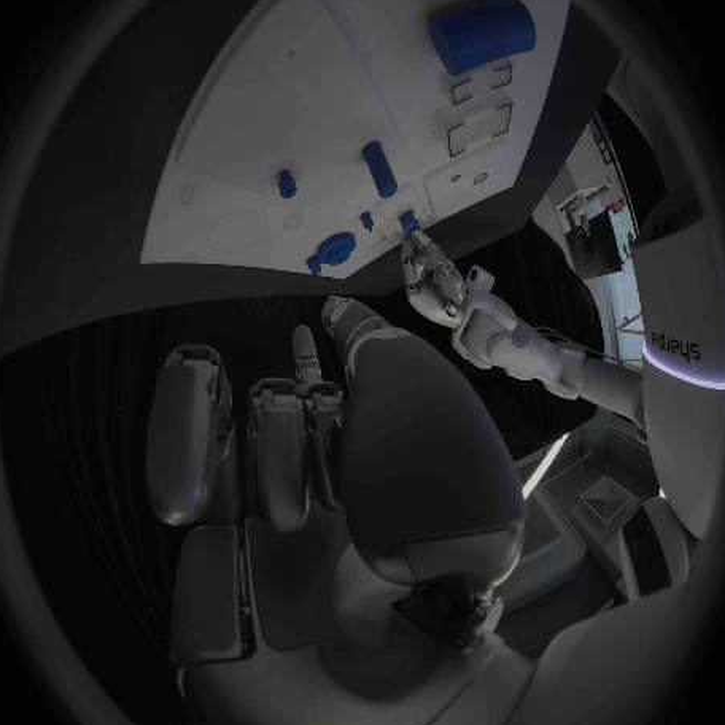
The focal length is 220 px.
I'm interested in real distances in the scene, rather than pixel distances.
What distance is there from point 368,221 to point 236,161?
0.193 metres

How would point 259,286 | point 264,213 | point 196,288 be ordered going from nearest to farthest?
1. point 264,213
2. point 196,288
3. point 259,286

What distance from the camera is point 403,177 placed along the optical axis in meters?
0.216

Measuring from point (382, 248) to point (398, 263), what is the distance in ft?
0.518

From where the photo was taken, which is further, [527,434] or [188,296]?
[527,434]

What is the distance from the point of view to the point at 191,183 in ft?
0.347

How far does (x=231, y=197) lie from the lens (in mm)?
143

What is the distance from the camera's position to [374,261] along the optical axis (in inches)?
18.89

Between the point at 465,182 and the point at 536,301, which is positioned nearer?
the point at 465,182

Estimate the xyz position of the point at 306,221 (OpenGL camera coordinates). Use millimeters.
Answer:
(-67, 136, -230)

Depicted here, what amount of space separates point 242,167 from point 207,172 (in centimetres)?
2.5

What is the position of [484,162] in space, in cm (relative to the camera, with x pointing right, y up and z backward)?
(16.0, 20.7, -20.6)

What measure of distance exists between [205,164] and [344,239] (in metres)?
0.218

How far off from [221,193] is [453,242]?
1.883ft

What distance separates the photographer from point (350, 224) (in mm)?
279

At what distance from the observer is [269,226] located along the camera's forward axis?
0.206 metres

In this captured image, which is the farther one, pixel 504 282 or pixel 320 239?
pixel 504 282

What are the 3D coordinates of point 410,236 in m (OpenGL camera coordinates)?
(0.079, 0.162, -0.315)

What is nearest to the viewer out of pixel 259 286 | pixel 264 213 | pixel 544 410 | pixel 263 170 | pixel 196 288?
pixel 263 170

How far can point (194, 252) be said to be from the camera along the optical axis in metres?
0.173

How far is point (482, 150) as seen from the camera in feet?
0.608

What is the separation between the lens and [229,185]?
0.130m

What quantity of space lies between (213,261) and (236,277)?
6.5cm
